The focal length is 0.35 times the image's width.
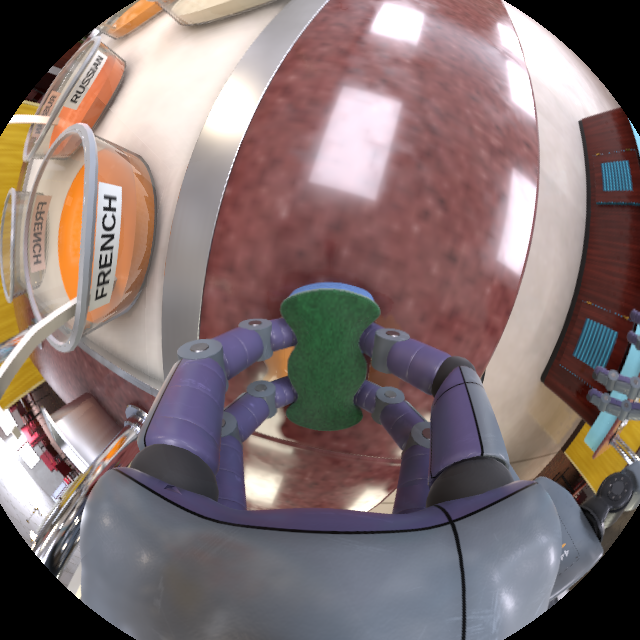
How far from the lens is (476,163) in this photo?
113 mm

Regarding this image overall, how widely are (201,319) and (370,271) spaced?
134 mm

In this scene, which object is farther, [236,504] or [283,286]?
[283,286]

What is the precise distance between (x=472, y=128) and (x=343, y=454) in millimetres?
328

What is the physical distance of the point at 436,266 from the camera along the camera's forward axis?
14.1 cm

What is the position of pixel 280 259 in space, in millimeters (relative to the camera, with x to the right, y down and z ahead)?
(-27, -41, 145)

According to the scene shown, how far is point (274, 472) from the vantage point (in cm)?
21.5

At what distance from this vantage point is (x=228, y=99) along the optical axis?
102mm

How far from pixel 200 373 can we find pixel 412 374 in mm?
87

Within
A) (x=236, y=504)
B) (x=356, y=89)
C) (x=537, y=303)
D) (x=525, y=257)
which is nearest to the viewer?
(x=236, y=504)

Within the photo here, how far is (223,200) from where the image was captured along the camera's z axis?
133 millimetres

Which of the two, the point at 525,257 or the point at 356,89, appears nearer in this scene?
the point at 356,89

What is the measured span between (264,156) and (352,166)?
6.1cm

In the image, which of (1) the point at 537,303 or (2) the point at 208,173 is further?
(1) the point at 537,303

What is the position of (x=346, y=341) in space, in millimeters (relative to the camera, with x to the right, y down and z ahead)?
(15, 12, 125)

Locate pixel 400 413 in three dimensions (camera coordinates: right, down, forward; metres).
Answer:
(0.047, 0.054, 0.115)

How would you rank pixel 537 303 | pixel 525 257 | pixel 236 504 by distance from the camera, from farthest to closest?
pixel 537 303 → pixel 525 257 → pixel 236 504

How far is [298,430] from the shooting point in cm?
19.0

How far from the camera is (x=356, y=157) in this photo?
4.76 inches

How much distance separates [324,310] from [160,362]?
7.56 inches

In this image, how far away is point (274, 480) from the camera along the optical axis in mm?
221

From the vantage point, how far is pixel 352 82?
3.87 inches

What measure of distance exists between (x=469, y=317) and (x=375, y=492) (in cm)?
24.5
